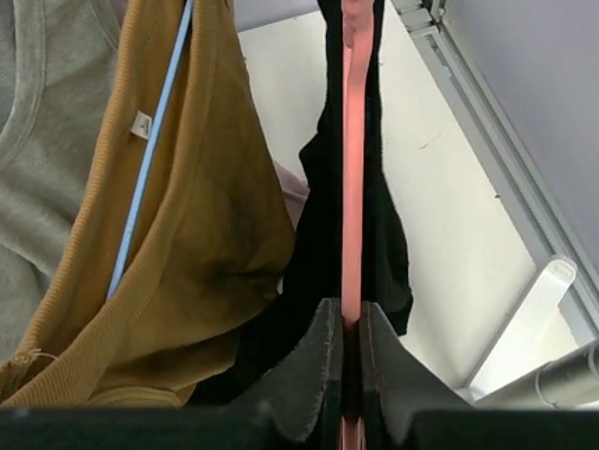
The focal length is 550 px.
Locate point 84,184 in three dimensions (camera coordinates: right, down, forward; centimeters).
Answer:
(-14.6, -2.7, 39.1)

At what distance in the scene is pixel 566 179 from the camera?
0.54 meters

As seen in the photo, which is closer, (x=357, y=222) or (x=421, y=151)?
(x=357, y=222)

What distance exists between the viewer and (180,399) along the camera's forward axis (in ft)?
0.98

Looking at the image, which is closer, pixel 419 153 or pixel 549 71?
pixel 549 71

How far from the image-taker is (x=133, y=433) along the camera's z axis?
0.112 ft

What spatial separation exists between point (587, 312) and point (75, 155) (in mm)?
472

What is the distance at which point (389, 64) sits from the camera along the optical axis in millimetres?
632

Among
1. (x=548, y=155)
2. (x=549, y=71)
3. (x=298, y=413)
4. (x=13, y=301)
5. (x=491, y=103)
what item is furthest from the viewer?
(x=491, y=103)

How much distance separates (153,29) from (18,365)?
0.495ft

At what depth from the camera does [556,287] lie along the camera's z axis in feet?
1.62

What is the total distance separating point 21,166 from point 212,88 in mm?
136

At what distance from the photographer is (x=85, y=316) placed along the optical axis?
0.21m

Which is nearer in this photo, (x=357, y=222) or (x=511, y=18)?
(x=357, y=222)

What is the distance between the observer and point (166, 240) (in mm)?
253

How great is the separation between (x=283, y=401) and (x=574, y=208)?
54.6 centimetres

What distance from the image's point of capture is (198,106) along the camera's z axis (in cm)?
27.2

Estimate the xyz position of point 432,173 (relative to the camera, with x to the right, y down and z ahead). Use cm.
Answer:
(14.2, -5.5, 57.3)

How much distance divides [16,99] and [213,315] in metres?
0.16

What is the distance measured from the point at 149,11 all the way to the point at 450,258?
381 mm

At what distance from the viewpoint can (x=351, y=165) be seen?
0.391ft

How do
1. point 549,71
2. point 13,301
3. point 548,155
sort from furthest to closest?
point 548,155 → point 549,71 → point 13,301

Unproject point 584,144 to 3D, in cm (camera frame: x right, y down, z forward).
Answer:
(27.4, -7.8, 50.1)
